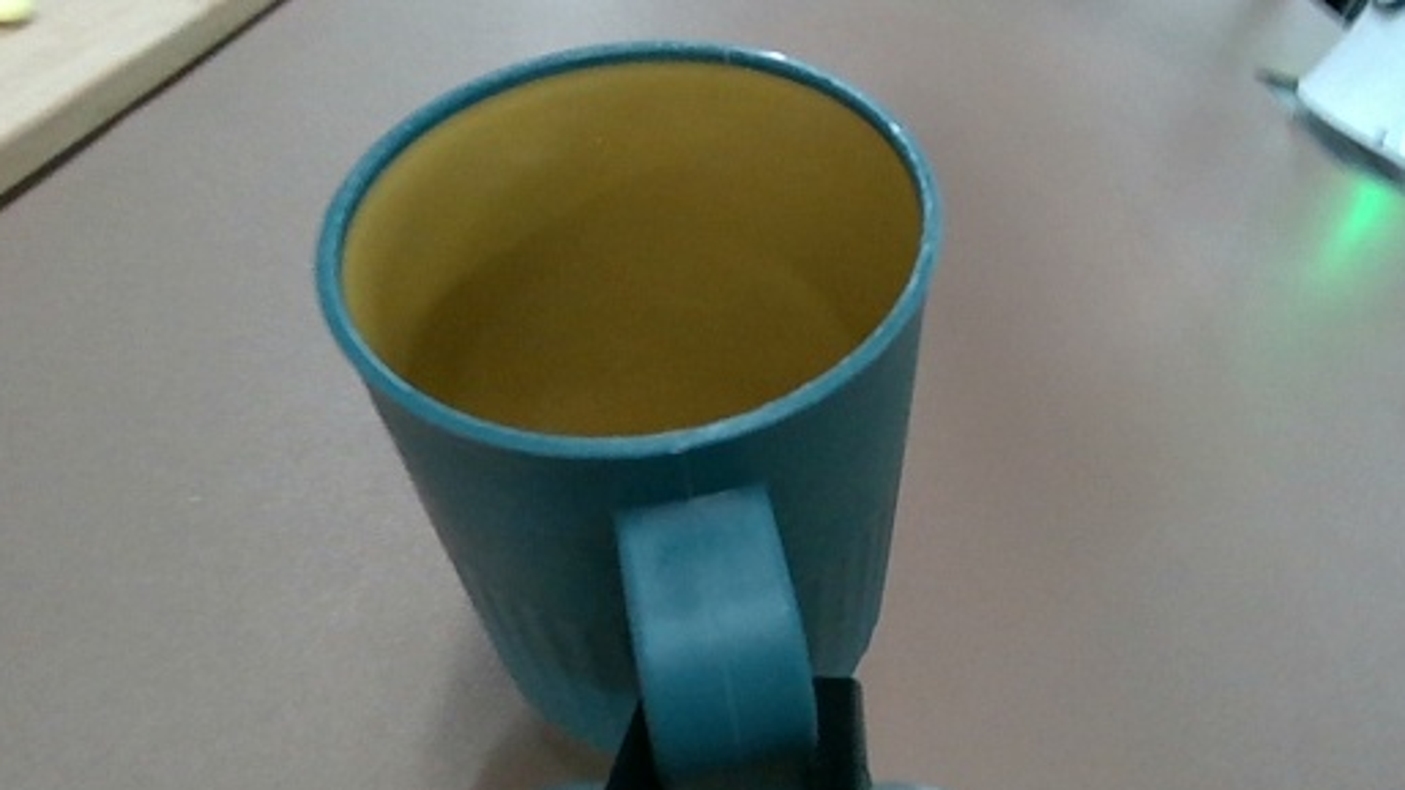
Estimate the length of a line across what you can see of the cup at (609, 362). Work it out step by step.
Physical span ≈ 10.4 cm
Opposite edges: (551, 721), (661, 44)
Apparent span = √((661 − 551)² + (721 − 44)²) = 686 px
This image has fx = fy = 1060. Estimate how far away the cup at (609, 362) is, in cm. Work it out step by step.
Distance from the camera = focal length × physical span ÷ apparent span = 1060 × 10.4 ÷ 686 = 16.1 cm
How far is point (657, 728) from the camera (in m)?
0.111
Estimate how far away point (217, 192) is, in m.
0.313
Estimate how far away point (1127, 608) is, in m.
0.302
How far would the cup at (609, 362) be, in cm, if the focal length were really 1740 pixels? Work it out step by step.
Distance from the camera = focal length × physical span ÷ apparent span = 1740 × 10.4 ÷ 686 = 26.4 cm
